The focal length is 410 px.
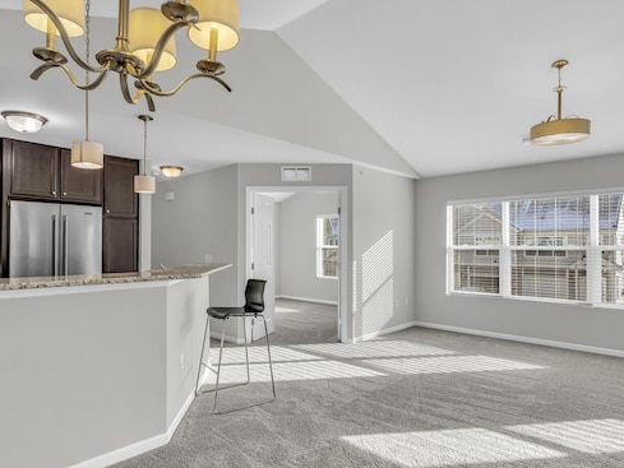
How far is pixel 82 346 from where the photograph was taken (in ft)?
7.63

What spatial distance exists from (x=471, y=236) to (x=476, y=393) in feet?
10.3

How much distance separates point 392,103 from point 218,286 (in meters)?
3.30

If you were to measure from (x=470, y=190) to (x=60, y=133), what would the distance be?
17.9 feet

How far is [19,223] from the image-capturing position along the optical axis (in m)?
4.02

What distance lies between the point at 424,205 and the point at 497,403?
381cm

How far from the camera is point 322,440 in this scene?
280 centimetres

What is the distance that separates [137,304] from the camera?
2.59m

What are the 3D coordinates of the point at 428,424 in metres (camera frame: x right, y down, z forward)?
(0.88, 1.45, 3.12)

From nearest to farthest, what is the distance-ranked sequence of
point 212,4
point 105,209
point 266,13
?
point 212,4 < point 266,13 < point 105,209

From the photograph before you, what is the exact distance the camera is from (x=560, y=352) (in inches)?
208

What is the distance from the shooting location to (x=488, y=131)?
5.01m

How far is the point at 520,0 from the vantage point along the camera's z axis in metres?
3.13

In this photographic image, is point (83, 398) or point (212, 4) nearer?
point (212, 4)

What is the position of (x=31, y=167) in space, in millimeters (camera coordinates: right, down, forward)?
(-2972, -701, 4169)

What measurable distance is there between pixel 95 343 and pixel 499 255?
5552 millimetres

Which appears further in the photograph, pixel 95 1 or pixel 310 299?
pixel 310 299

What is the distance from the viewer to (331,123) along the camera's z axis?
193 inches

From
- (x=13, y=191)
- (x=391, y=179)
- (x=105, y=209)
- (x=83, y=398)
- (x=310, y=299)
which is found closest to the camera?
(x=83, y=398)

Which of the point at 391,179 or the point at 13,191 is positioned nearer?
the point at 13,191

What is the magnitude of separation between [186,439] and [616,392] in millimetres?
3859

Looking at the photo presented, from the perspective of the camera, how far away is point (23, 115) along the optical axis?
10.6ft

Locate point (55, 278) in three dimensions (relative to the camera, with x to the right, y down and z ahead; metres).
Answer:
(-1.50, 0.26, 2.30)
